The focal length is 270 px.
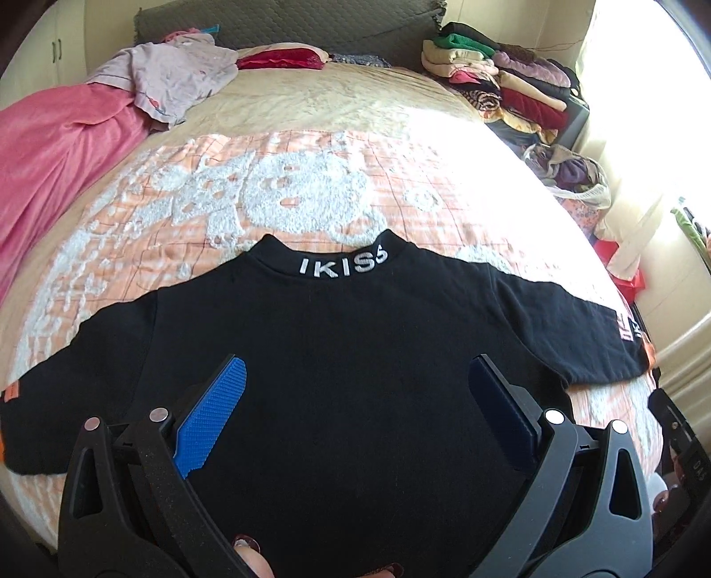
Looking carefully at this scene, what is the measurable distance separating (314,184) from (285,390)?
28.7 centimetres

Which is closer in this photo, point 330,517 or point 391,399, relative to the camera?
point 330,517

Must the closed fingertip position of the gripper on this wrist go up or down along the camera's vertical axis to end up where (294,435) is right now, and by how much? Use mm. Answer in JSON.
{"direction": "down", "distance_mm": 74}

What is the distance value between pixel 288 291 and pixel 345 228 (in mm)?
121

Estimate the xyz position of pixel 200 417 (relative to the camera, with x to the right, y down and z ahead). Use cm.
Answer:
(-5.0, 4.3, 7.1)

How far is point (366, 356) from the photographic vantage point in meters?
0.222

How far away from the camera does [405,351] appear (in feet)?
0.755

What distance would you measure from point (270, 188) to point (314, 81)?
31.17 inches

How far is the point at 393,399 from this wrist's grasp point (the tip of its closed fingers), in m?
0.096

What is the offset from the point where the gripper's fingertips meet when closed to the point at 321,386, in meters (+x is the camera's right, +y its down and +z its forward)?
(-0.025, 0.044, 0.070)

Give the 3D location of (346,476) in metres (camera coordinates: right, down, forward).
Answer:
(-0.006, 0.136, 0.160)

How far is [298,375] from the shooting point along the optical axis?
203 mm

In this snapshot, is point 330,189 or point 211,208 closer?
point 211,208

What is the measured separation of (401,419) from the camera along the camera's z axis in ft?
0.630

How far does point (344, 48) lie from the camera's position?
1260 millimetres

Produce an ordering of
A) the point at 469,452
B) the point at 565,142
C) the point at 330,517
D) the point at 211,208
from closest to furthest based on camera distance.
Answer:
1. the point at 330,517
2. the point at 469,452
3. the point at 211,208
4. the point at 565,142

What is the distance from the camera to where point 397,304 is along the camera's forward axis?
257 mm

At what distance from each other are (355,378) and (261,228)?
20.4 cm

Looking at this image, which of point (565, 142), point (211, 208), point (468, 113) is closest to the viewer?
point (211, 208)

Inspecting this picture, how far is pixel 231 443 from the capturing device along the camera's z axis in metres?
0.160

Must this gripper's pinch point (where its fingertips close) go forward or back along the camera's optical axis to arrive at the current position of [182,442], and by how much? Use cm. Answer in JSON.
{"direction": "back", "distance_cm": 7.3}

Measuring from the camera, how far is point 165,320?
203 mm

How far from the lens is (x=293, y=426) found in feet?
0.576

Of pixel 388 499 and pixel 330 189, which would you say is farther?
pixel 330 189

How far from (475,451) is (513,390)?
150 millimetres

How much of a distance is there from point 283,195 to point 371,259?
16.6 centimetres

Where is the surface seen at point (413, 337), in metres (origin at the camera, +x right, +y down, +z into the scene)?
(0.053, 0.048, 0.239)
